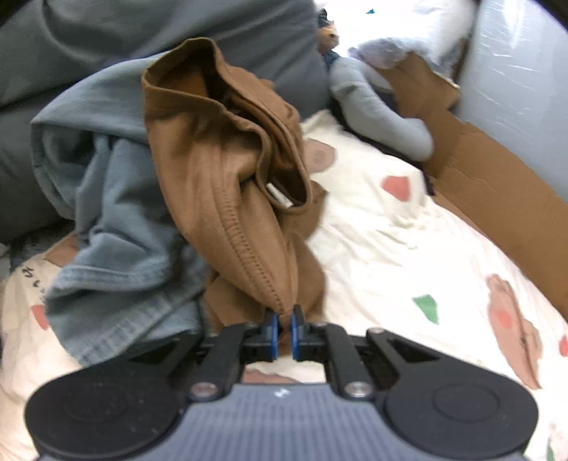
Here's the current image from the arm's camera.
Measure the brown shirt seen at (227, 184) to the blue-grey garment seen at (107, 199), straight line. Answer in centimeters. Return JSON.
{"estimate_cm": 14.4}
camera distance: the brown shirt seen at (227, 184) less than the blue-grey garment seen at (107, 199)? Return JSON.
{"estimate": true}
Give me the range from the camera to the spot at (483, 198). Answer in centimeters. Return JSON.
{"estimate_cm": 52.1}
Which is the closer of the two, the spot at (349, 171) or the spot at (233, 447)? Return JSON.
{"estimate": "spot at (233, 447)"}
